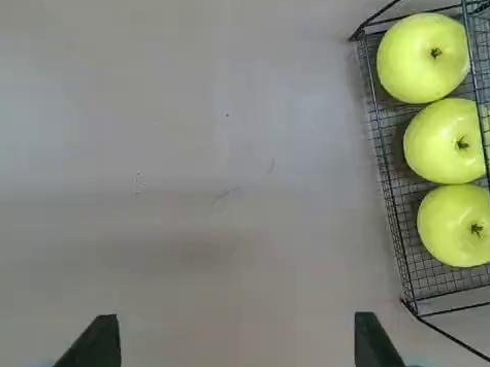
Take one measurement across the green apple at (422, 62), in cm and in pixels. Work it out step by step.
Physical span ≈ 10.4 cm
Edges: (416, 15), (428, 101)
Span in the image = √((428 - 416)² + (101 - 15)²) = 87 px
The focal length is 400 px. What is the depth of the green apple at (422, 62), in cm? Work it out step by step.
Distance from the camera = focal length × physical span / span in the image = 400 × 10.4 / 87 = 47.8 cm
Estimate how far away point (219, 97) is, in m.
0.571
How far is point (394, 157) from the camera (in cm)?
57.4
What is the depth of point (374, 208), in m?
0.579
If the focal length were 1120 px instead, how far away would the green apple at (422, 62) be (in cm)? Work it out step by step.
Distance from the camera = focal length × physical span / span in the image = 1120 × 10.4 / 87 = 133.9 cm
